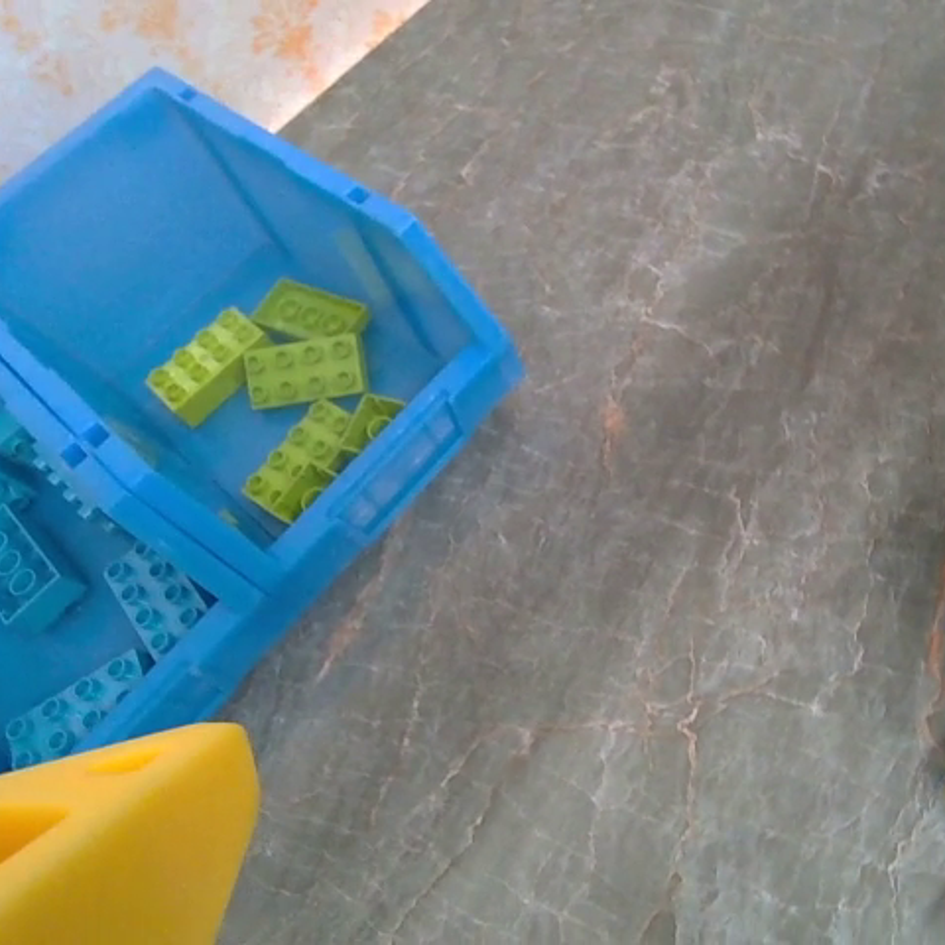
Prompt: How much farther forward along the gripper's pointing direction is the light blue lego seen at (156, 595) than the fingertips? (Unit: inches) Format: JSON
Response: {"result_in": 9.0}

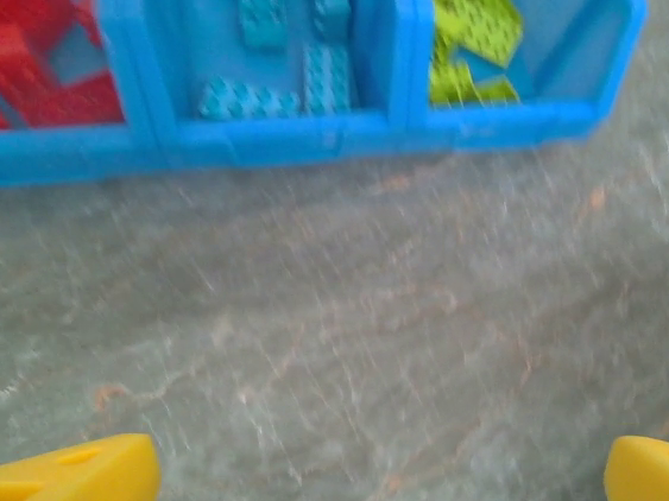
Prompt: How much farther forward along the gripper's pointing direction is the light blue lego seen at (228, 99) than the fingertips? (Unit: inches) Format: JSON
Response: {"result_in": 11.0}

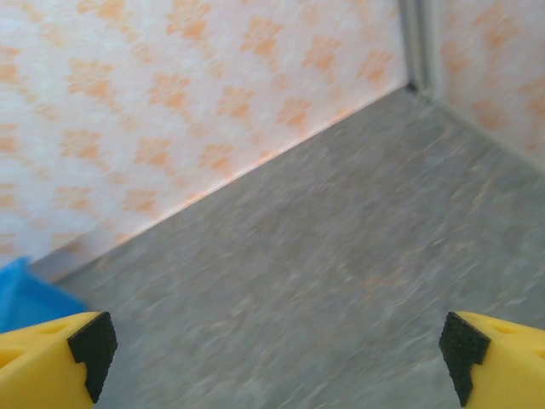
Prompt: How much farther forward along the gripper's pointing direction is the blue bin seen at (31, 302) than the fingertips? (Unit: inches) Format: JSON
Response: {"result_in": 9.5}

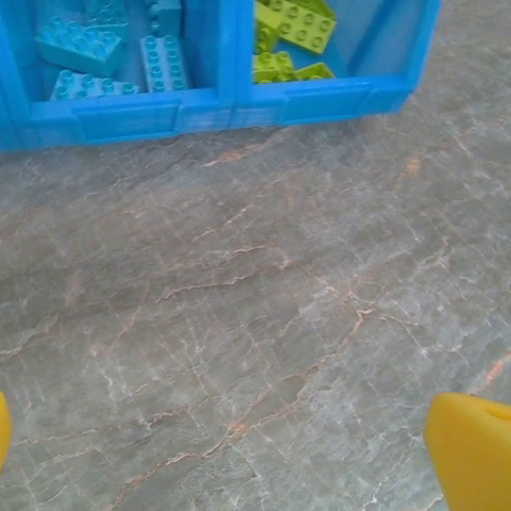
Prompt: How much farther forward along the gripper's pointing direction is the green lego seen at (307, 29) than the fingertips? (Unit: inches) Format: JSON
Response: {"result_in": 14.9}

